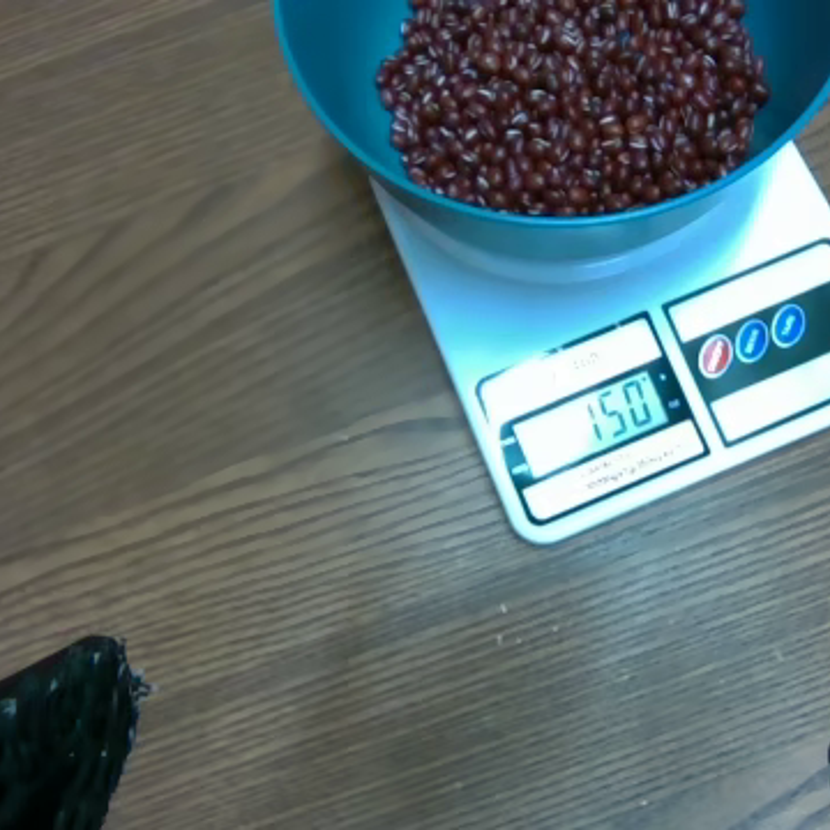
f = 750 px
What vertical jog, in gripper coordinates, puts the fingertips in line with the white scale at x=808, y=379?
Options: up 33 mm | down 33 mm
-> down 33 mm
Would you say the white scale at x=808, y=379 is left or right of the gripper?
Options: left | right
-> right
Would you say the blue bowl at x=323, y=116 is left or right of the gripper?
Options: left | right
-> left
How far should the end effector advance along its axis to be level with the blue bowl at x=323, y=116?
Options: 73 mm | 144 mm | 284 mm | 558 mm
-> 144 mm
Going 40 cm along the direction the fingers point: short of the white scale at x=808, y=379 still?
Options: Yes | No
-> No
